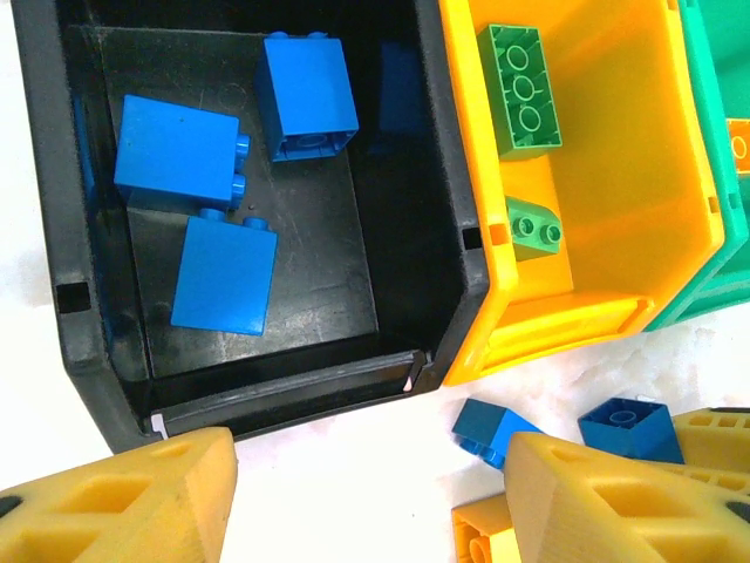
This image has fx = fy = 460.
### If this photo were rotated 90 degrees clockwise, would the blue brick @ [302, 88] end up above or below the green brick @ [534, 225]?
above

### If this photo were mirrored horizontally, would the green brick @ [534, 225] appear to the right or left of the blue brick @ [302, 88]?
left

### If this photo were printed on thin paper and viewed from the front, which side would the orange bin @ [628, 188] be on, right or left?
right

